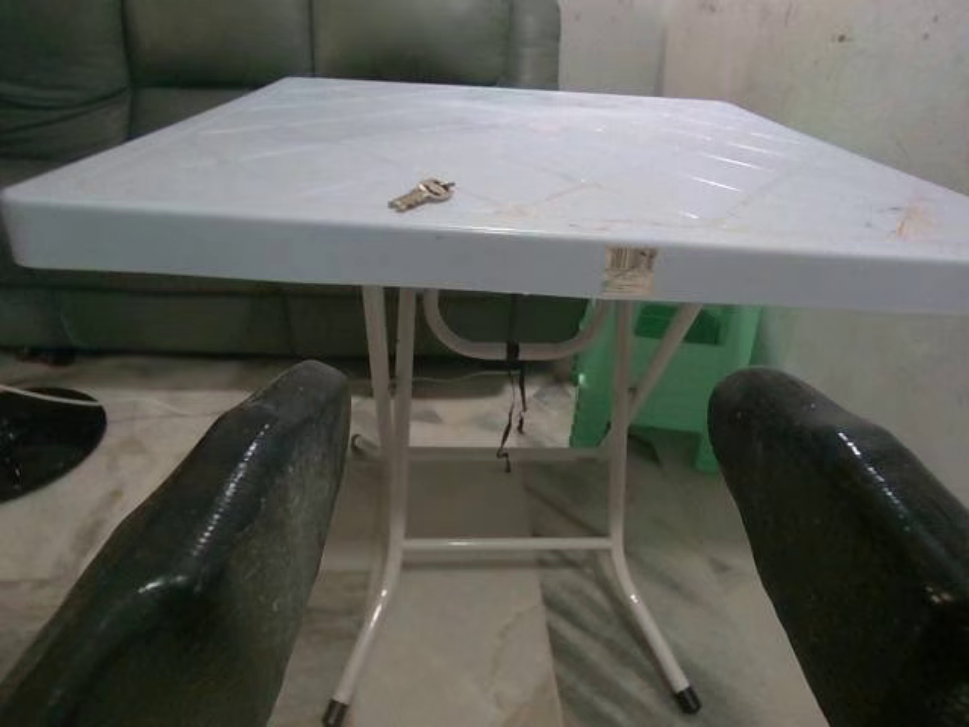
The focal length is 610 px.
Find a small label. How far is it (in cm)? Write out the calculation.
Location: (627, 279)
Endpoints: (605, 270), (653, 274)
Span in the image = √((653 − 605)² + (274 − 270)²) = 48 px
Physical span ≈ 3.1 cm
Distance from the camera = focal length × physical span / span in the image = 610 × 3.1 / 48 = 39.4 cm
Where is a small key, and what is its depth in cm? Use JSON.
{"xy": [429, 190], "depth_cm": 41.8}
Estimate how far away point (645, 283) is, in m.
0.394
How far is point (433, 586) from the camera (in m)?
0.980
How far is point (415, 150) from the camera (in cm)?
54.2
